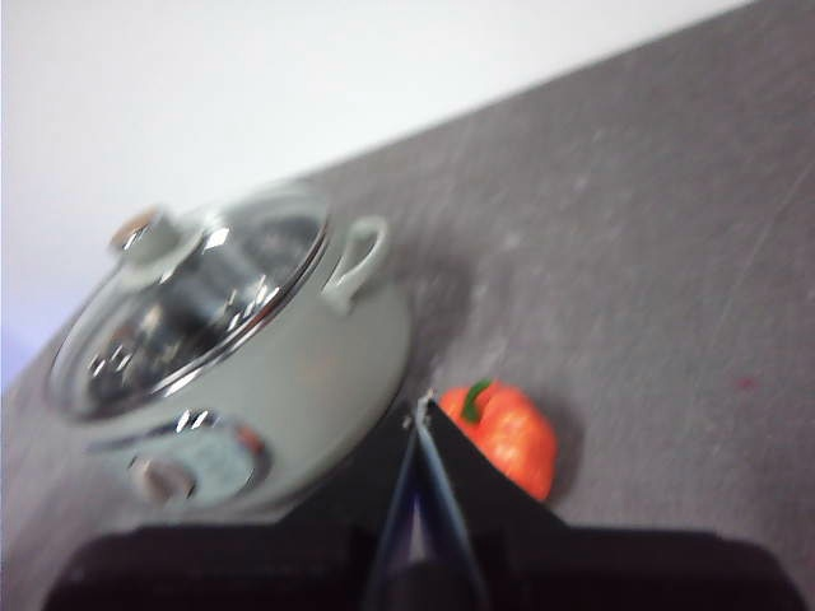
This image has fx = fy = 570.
Which side edge of the image is the orange pumpkin at (499, 419) not nearer to than the lid at (154, 340), right or left?
Answer:
Left
Tap the knob at (162, 480) on its side nearest the orange pumpkin at (499, 419). Does it scoot right or left as the camera sees it?
Answer:
Left
